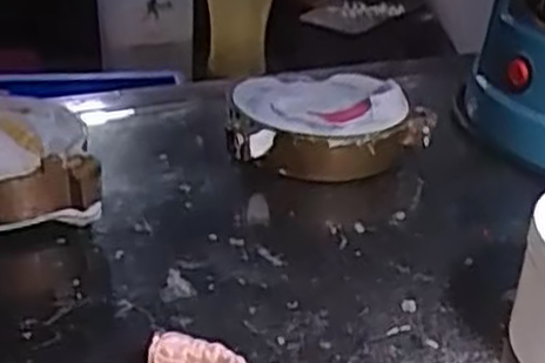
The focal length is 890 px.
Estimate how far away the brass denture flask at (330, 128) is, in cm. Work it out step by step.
Endpoints: (225, 124), (434, 124)
Real size ≈ 12.0 cm
Size in pixels = 434 − 225 = 209 px
Distance = focal length × real size ÷ size in pixels = 890 × 12.0 ÷ 209 = 51.1 cm
